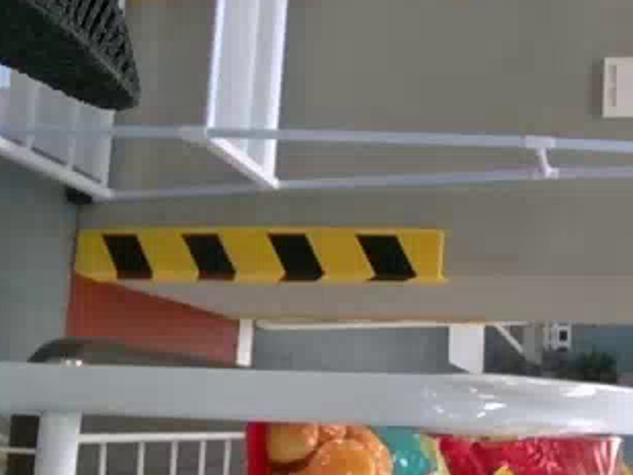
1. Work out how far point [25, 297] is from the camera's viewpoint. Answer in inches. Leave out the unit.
65.3
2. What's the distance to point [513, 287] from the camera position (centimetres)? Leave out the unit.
161.3
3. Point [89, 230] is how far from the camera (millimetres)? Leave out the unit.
1834
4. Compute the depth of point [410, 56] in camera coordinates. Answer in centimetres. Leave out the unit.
168.0
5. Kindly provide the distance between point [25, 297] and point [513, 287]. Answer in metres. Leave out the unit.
0.957
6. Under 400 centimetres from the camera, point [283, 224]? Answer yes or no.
Yes
